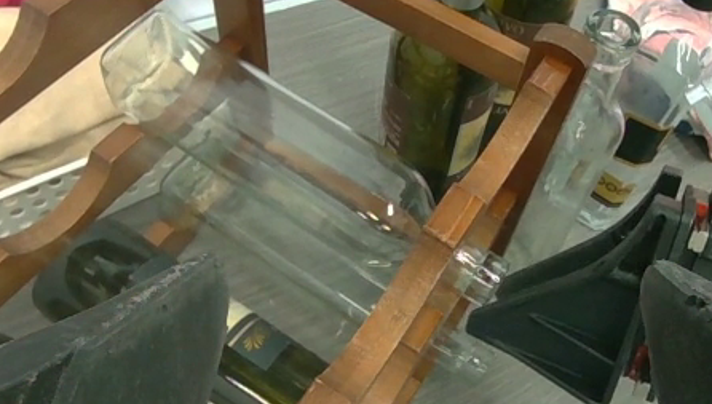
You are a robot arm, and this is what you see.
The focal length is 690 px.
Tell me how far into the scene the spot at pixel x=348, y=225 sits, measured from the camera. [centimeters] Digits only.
40.8
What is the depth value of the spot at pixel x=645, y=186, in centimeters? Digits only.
59.8
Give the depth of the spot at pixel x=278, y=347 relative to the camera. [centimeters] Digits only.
43.1
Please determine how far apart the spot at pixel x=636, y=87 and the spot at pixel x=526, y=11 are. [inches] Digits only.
3.6
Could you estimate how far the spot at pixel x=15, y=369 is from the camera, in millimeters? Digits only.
90
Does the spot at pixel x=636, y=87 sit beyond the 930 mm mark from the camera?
Nope
